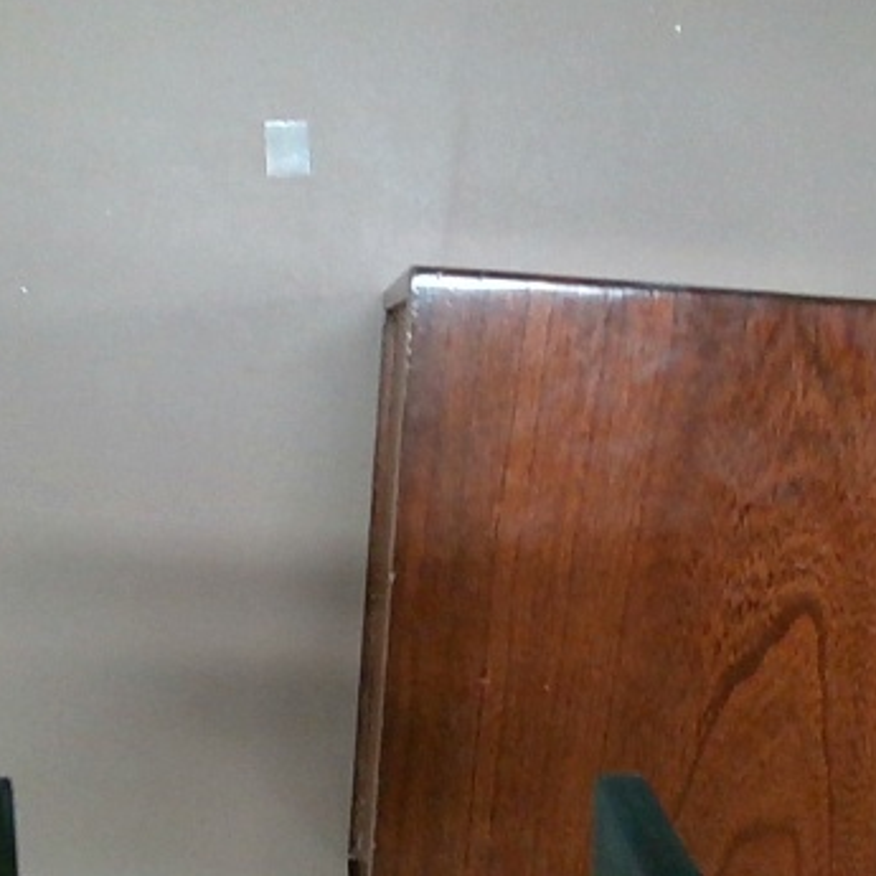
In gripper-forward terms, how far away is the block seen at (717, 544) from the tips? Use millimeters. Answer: 200 millimeters
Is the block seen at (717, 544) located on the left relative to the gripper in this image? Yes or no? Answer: No
